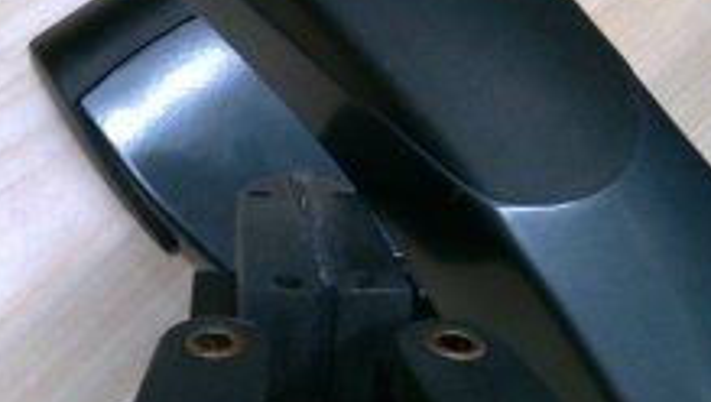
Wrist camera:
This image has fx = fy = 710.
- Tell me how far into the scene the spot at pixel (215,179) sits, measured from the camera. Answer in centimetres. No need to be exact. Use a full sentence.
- The depth of the spot at pixel (215,179) is 16 cm.
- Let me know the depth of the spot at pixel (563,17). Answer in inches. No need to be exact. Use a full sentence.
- The spot at pixel (563,17) sits 4 in from the camera.
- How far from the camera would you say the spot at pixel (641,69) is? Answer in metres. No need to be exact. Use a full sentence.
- The z-distance from the camera to the spot at pixel (641,69) is 0.22 m.
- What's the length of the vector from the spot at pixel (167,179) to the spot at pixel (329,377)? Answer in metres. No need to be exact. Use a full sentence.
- Between the spot at pixel (167,179) and the spot at pixel (329,377), the distance is 0.09 m.
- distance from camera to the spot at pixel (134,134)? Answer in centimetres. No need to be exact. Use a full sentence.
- Measured from the camera, the spot at pixel (134,134) is 16 cm away.
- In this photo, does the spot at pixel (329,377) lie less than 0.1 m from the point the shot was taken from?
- yes
